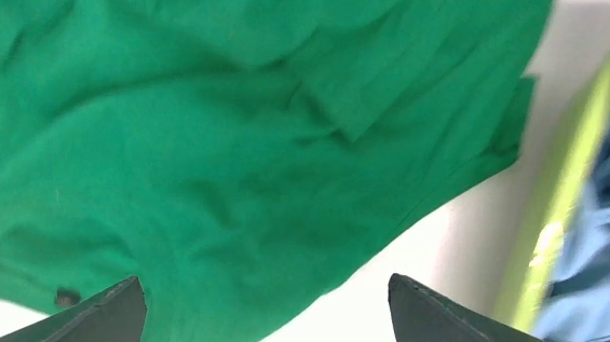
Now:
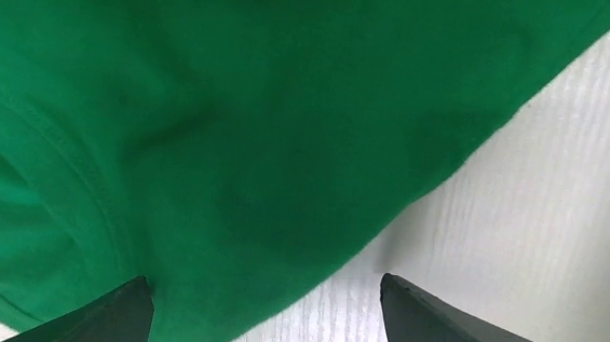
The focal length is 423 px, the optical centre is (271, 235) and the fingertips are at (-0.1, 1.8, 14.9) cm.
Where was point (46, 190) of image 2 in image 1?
[144, 262]
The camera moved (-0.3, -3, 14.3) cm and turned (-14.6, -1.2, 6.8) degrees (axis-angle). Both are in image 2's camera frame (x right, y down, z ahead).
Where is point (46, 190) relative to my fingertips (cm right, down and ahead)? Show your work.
Same point in image 1: (144, 262)
Lens distortion: small
Corrected for the turn = (144, 262) rotated by (14.6, 1.2, -6.8) degrees = (150, 168)
Shift in x = 150 − 46 = 104 px
Pixels from centre = 150 − 271 = -121 px
Depth = (focal length × move right − pixels from centre × move ahead) ÷ shift = (423 × (-0.3) − (-121) × 14.3) ÷ 104 = (-126.9 − (-1730.3)) ÷ 104 = 1603.4 ÷ 104 = 15.4 cm
Right of the camera = (x − centre x) × depth ÷ focal length = (46 − 271) × 15.4 ÷ 423 = -8.2 cm
Down from the camera = (y − centre y) × depth ÷ focal length = (190 − 235) × 15.4 ÷ 423 = -1.6 cm
From the fingertips = (right, down, depth) − fingertips = (-8.2, -1.6, 15.4) − (-0.1, 1.8, 14.9) = (-8.1, -3.4, 0.5) cm
Is that point where the fingertips would close? no
